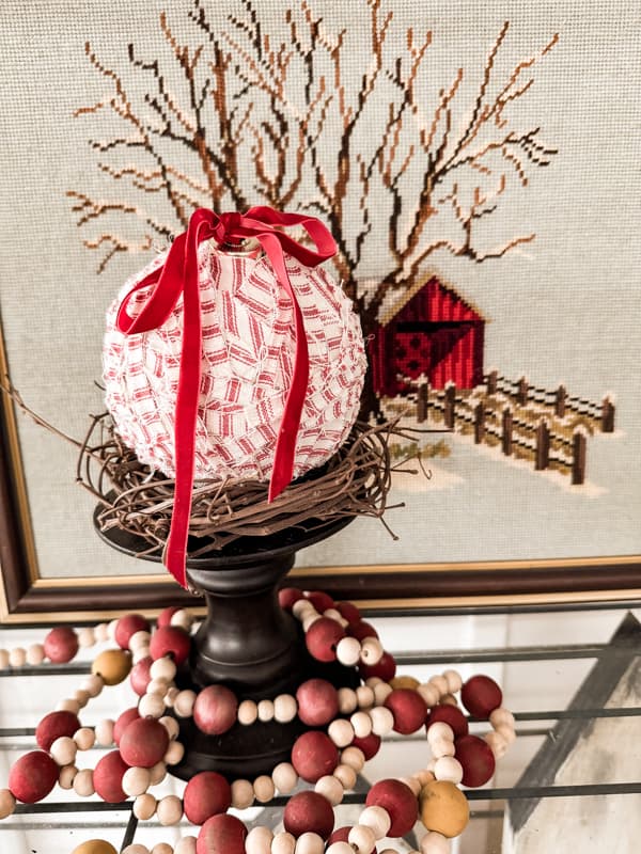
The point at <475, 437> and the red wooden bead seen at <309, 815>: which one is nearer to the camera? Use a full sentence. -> Depth-wise, of the point at <475, 437> and the red wooden bead seen at <309, 815>, the nearer is the red wooden bead seen at <309, 815>.
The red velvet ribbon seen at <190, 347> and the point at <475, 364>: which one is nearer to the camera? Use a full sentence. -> Depth-wise, of the red velvet ribbon seen at <190, 347> and the point at <475, 364>, the nearer is the red velvet ribbon seen at <190, 347>.
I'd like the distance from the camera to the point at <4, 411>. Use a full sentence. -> The point at <4, 411> appears at a camera distance of 58.4 cm.
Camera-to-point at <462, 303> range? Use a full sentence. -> The range from the camera to the point at <462, 303> is 57.5 cm.
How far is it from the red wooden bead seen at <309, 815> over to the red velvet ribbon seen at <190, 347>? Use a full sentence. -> The distance separating the red wooden bead seen at <309, 815> and the red velvet ribbon seen at <190, 347> is roughly 19.9 cm.
